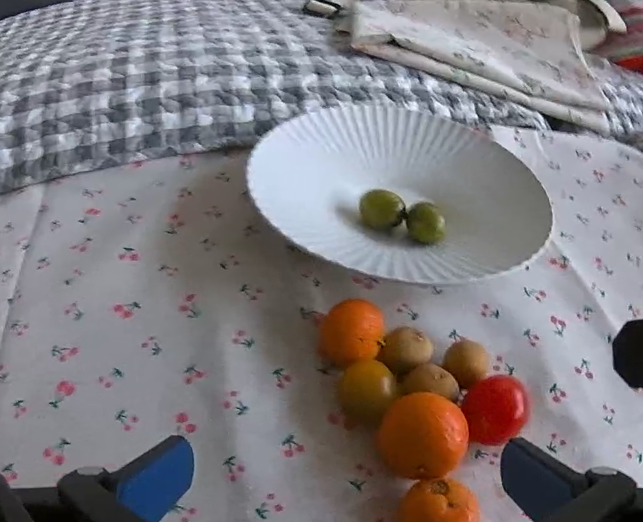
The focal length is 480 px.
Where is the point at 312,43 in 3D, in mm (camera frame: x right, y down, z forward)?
(-12, -229, 468)

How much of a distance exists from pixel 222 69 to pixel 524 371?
35.2 centimetres

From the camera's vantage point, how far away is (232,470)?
0.681ft

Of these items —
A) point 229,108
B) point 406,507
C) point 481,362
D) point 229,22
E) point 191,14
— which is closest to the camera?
point 406,507

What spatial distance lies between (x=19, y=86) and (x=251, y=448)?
0.393 metres

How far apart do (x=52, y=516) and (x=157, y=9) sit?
0.698m

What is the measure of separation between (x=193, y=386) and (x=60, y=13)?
0.702 metres

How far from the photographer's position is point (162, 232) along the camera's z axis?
32.7cm

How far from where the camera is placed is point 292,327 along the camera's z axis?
0.270 meters

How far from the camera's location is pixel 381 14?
546mm

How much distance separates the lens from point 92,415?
225 mm

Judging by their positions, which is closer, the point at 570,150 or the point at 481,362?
the point at 481,362

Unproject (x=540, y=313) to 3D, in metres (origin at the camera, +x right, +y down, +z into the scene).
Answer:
(0.144, 0.031, 0.293)

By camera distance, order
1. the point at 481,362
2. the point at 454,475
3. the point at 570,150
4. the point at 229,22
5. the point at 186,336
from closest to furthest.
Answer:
the point at 454,475, the point at 481,362, the point at 186,336, the point at 570,150, the point at 229,22

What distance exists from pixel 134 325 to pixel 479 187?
0.268m

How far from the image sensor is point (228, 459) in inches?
8.34

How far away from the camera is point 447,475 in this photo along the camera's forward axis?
21.1 cm

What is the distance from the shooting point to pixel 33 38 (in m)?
0.517

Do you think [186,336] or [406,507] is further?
[186,336]

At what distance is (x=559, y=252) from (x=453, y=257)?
0.108 metres

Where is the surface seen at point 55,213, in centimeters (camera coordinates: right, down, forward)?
(-21.2, -4.4, 34.3)

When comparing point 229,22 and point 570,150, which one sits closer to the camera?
point 570,150

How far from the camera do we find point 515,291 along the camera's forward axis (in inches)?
12.07
